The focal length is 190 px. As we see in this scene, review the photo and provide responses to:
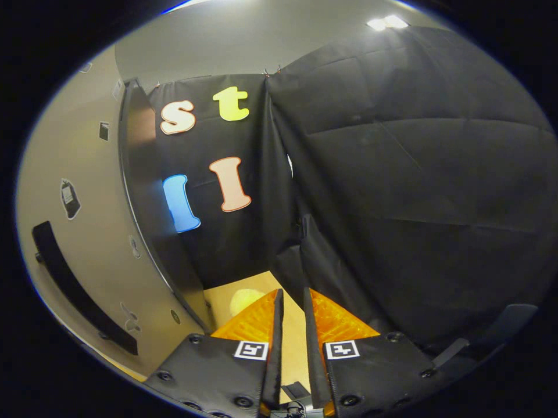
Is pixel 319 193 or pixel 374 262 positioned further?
pixel 319 193

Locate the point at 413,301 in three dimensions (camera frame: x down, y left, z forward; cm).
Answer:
(42.5, -54.0, 51.7)

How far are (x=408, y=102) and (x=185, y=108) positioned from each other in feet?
3.22

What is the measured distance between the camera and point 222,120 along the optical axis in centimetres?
85.5

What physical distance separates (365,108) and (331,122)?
0.548 feet

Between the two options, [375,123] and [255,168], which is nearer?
[375,123]

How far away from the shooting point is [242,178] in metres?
0.95

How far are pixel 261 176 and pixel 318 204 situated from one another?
35.6 cm

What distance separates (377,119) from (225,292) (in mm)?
1055

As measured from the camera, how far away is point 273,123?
936mm

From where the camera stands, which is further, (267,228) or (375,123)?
(267,228)

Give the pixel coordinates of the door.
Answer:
[88,232]

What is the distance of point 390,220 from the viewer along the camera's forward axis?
1.873 ft

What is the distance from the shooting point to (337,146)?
2.200 ft

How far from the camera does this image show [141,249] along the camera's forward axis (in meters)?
0.30

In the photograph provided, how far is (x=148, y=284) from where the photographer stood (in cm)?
26.5

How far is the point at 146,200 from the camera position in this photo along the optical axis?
369mm

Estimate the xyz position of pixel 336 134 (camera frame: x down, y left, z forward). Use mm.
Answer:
(-336, -224, 656)
